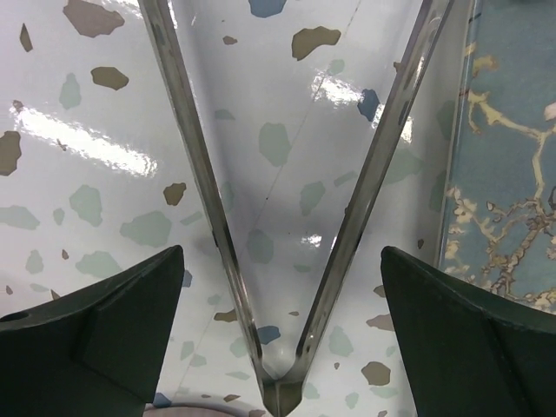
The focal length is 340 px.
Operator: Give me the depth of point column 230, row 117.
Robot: 140 mm from the camera.
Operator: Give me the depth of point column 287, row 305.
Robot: 177 mm from the camera.
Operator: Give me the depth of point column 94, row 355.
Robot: 80 mm from the camera.
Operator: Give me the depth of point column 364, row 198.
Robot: 155 mm from the camera.
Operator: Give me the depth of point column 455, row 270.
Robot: 165 mm from the camera.
